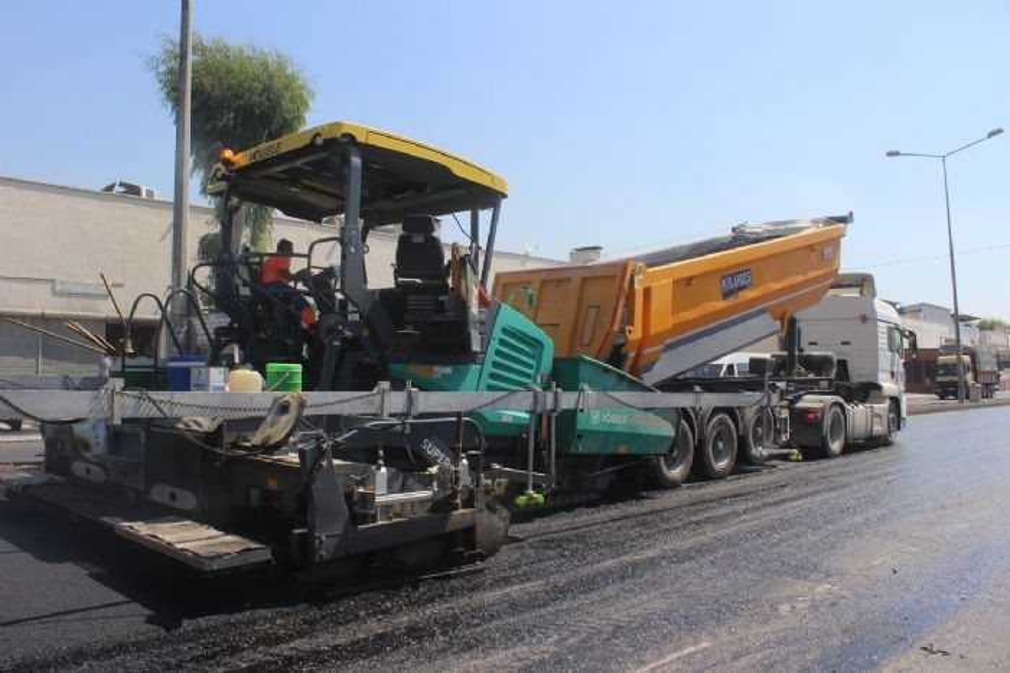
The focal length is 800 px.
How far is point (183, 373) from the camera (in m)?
5.471
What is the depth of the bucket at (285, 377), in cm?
518.8
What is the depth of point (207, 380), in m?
4.836
